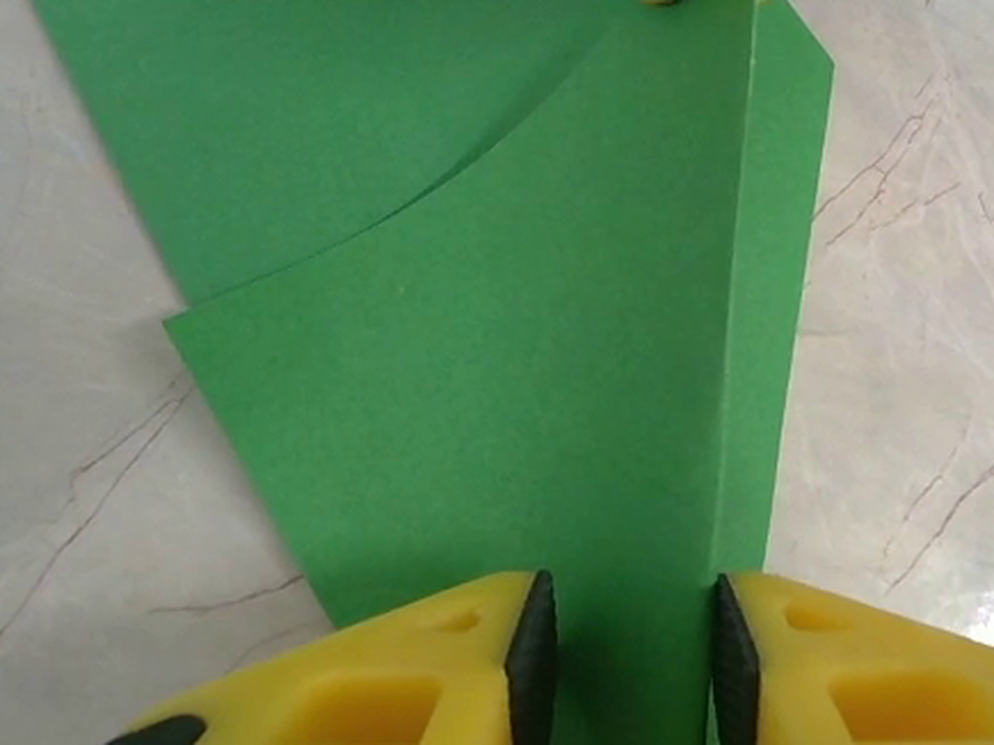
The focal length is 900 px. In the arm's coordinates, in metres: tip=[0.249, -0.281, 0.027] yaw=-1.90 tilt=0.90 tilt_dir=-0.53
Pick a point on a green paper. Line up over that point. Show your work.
Green paper: pixel (497, 382)
Going straight down, the gripper lands at: (628, 622)
Offset right in the picture ≈ -0.014 m
Offset up in the picture ≈ 0.027 m
Picture right, in the arm's axes = (cos(yaw), sin(yaw)) = (cos(-1.90), sin(-1.90)) = (-0.323, -0.946)
Picture up, in the arm's axes = (-sin(yaw), cos(yaw)) = (0.946, -0.323)
Move = offset right × picture right + offset up × picture up = -0.014 × (-0.323, -0.946) + 0.027 × (0.946, -0.323) = (0.030, 0.005) m
Target = tip + move = (0.249, -0.281) + (0.030, 0.005) = (0.279, -0.276) m
Distance to move = √(0.030² + 0.005²) = 0.030 m
Lined up already (within 0.02 m)? 0.030 ≥ 0.02, so no
